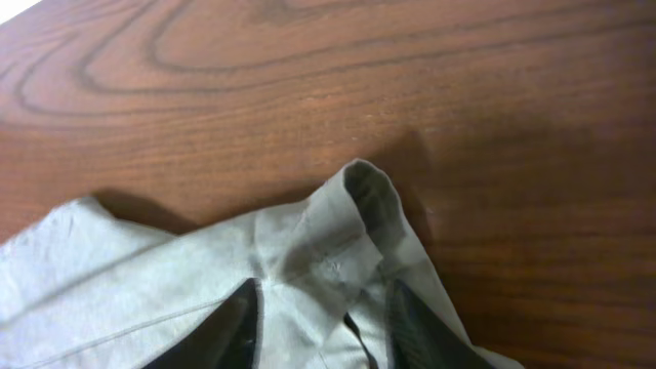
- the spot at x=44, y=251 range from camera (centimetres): 22
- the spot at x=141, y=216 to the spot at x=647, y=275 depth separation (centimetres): 11
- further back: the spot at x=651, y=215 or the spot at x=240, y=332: spot at x=651, y=215
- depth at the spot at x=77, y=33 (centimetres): 29
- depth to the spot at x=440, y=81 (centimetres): 13
